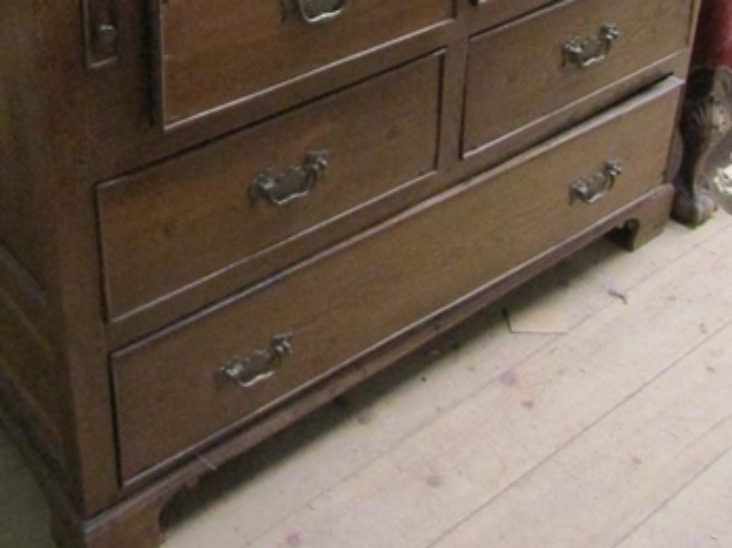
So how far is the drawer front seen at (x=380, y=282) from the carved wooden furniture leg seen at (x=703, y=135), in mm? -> 693
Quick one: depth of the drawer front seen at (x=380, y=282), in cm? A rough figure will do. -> 230
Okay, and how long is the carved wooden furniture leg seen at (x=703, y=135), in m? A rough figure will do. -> 0.25
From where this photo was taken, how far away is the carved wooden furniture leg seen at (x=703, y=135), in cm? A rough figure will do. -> 270
